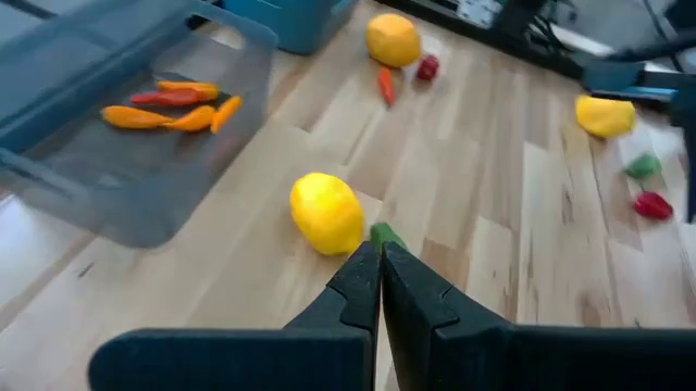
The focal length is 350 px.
(1) Guess how far the yellow fruit seen at column 326, row 214 is from the lens.
Solution: Approximately 243 millimetres
(2) camera to point column 665, row 172 distance pls
Solution: Approximately 445 millimetres
(3) What's the range from the camera to point column 37, row 349?
Solution: Approximately 199 millimetres
(4) What is the direct line distance between point column 243, row 290 and point column 665, row 172?
Solution: Approximately 526 millimetres
(5) Point column 212, row 108 from the yellow fruit seen at column 326, row 214, distance?
Solution: Approximately 178 millimetres
(6) How far does the camera sit from point column 212, row 108?
Solution: Approximately 337 millimetres
